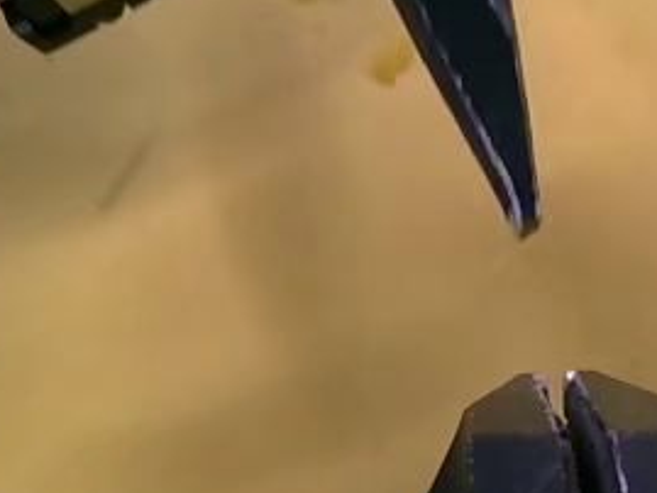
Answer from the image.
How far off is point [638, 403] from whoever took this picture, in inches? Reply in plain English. Close to 3.3 inches.
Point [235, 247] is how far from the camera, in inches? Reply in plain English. It's 7.6 inches away.
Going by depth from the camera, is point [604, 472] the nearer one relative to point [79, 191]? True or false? True.
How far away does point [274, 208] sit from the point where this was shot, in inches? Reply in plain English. Estimated at 7.7 inches.
